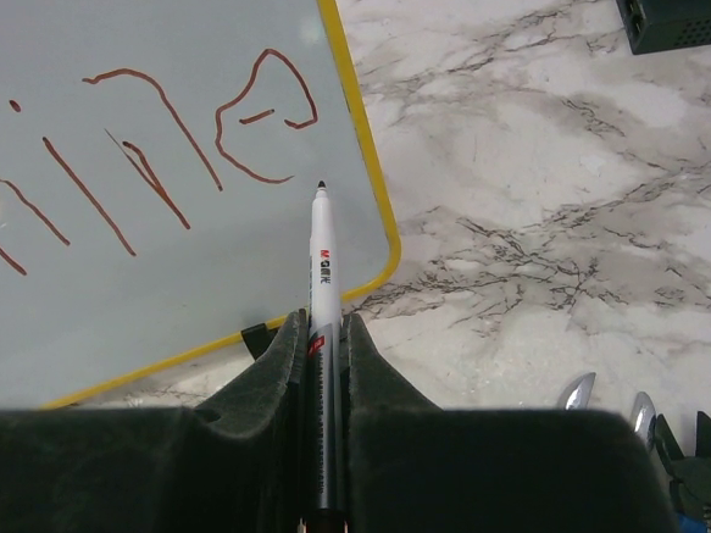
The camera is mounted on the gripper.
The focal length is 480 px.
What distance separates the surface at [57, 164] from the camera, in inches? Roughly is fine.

7 in

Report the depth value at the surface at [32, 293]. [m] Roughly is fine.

0.20 m

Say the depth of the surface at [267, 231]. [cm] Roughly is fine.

21 cm

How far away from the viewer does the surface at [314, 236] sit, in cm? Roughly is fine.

17 cm

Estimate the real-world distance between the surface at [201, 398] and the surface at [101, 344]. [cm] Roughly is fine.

6 cm

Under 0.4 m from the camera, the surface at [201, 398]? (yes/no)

yes

